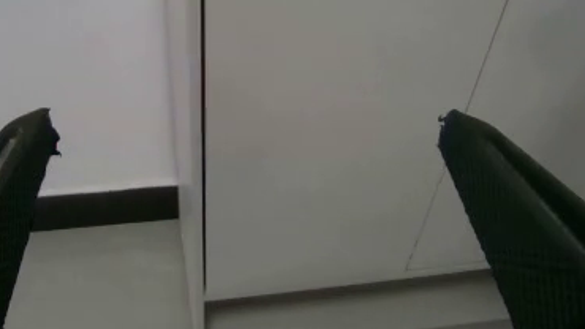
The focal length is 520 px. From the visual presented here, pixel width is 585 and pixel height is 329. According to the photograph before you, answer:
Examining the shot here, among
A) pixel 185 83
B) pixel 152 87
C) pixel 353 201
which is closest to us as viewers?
pixel 185 83

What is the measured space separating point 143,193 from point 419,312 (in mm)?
378

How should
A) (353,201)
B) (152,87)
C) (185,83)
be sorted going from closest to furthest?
(185,83) < (353,201) < (152,87)

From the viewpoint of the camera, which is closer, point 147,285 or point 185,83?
point 185,83

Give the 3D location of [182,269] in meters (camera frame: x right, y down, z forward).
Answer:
(-0.144, 0.136, 0.654)

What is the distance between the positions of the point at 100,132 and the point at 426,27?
1.317ft

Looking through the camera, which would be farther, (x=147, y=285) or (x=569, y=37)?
(x=147, y=285)

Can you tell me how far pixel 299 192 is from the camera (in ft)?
1.43

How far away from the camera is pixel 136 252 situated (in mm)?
658

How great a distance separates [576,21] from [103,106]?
0.46m

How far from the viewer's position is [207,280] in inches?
18.72

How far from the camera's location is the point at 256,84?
1.166 feet

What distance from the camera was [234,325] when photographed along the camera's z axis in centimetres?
59.8

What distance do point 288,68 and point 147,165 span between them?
0.35m

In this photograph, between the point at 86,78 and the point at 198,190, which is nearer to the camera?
the point at 198,190

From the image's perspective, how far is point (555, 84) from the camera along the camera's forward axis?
1.448 feet

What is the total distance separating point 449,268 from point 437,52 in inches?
11.14

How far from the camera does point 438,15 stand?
0.37 m

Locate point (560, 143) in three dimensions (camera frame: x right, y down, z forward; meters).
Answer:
(0.229, -0.019, 0.486)

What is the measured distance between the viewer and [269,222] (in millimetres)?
449

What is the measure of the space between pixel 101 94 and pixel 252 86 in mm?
291

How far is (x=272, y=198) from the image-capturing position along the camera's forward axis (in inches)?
16.99

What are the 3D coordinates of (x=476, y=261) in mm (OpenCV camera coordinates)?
(192, 103, 590)
